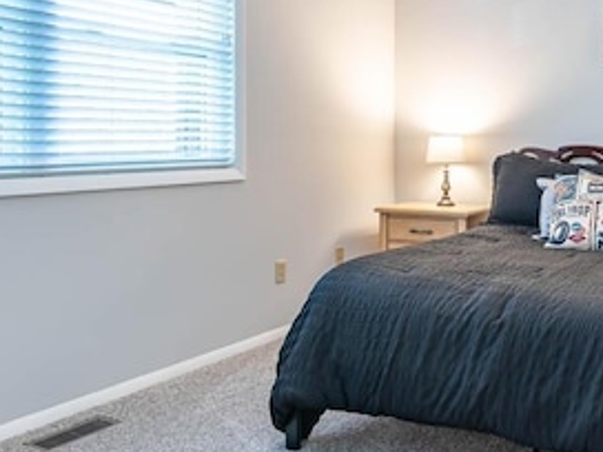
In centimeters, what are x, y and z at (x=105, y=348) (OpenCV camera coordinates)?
(-79, 49, 319)

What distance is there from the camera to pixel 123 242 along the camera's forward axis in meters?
3.22

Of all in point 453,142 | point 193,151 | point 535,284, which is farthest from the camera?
point 453,142

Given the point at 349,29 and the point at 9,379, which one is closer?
the point at 9,379

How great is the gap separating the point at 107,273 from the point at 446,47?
259 cm

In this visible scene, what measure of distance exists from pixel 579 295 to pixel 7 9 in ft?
7.23

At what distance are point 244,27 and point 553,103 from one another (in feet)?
6.05

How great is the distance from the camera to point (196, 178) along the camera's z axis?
350 cm

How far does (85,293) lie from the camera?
3.09 meters

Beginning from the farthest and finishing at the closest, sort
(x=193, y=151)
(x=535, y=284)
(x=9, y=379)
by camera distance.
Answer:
(x=193, y=151)
(x=9, y=379)
(x=535, y=284)

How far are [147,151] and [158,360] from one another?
0.92m

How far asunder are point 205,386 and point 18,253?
0.99m

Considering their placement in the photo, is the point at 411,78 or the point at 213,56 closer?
the point at 213,56

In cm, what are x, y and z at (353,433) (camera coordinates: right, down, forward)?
(20, 75, 279)

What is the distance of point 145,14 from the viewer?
325 cm

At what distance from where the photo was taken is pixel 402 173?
4.91 meters

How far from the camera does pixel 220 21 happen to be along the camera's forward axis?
359 cm

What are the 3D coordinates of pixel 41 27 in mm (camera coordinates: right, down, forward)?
(-978, -757, 2852)

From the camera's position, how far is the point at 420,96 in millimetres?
4745

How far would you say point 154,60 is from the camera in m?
3.32

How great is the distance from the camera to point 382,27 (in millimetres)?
4678

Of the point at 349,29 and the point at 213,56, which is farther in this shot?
the point at 349,29

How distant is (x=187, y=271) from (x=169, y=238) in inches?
7.6
